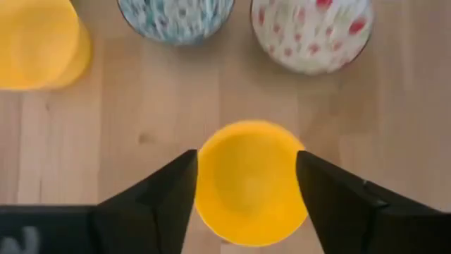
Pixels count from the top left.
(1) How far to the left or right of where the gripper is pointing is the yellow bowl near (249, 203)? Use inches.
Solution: Right by 0.6 inches
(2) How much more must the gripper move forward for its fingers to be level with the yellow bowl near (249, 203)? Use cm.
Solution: About 9.7 centimeters
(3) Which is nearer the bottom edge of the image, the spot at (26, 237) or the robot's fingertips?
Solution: The spot at (26, 237)
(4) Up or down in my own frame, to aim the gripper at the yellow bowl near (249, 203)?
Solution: Down
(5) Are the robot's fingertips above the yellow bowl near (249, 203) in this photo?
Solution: Yes
